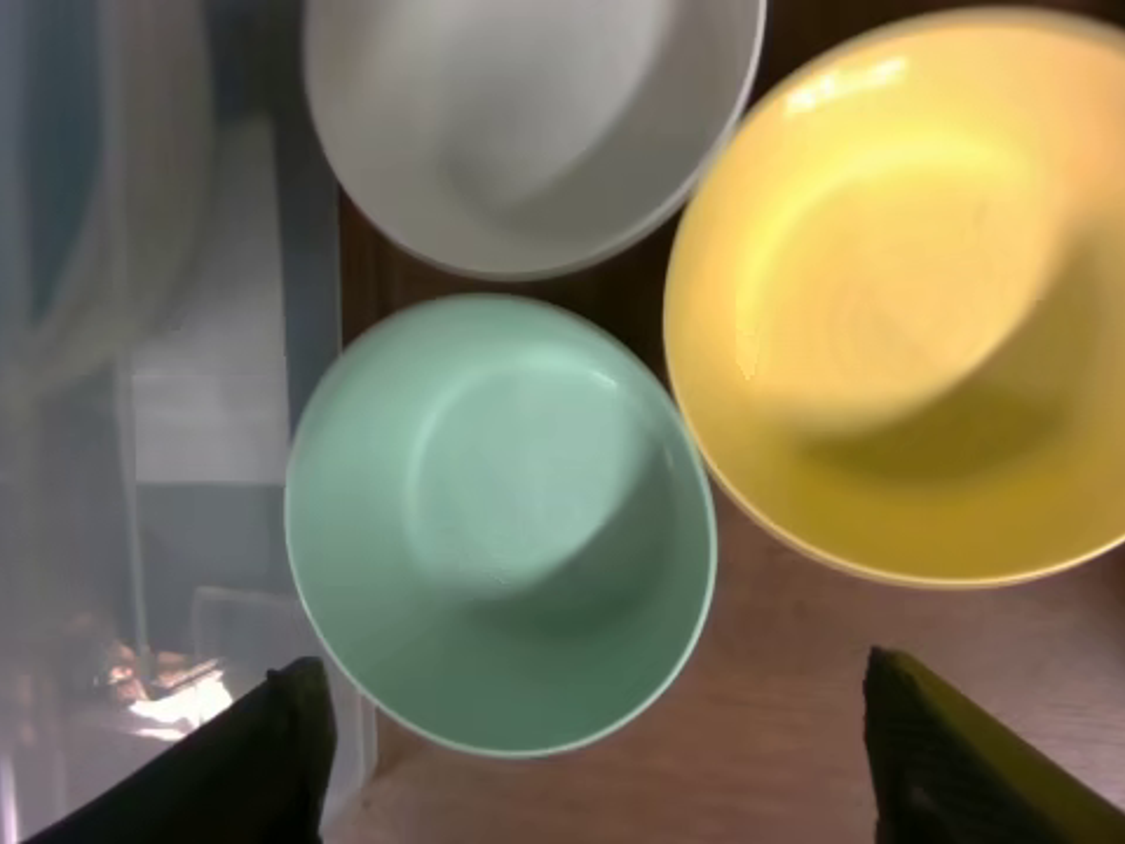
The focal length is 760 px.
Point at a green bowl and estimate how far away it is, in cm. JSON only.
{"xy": [500, 519], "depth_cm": 24.4}
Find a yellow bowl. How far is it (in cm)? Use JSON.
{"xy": [978, 291], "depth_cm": 20.1}
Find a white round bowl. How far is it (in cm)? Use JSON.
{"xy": [526, 118], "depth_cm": 23.4}
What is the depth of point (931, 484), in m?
0.20
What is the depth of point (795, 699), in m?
0.22
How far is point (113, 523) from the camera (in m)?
0.29
